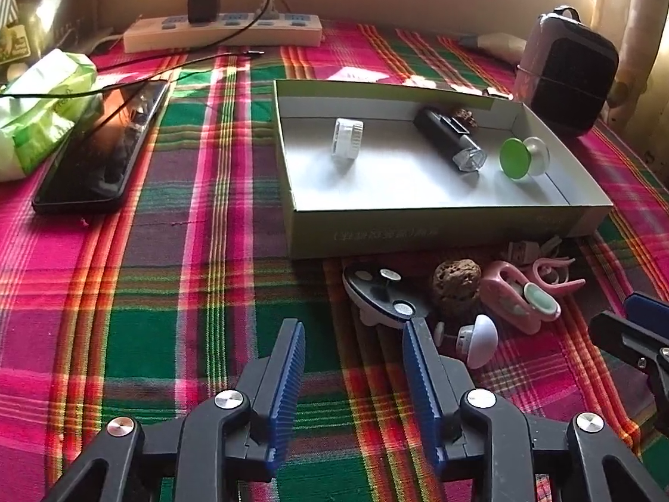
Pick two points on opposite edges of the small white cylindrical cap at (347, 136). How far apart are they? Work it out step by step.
Actual size: about 2.6 cm
Edge pixels: (344, 158), (350, 119)
Size in pixels = sqrt((350 - 344)^2 + (158 - 119)^2) = 39 px
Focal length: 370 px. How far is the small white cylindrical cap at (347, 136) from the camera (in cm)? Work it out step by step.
Distance = focal length * actual size / size in pixels = 370 * 2.6 / 39 = 24.7 cm
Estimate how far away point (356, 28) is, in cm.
50.1
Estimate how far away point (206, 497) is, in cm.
4.8
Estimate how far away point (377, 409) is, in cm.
14.8
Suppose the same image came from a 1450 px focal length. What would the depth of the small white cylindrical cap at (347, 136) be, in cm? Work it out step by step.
Distance = focal length * actual size / size in pixels = 1450 * 2.6 / 39 = 96.7 cm
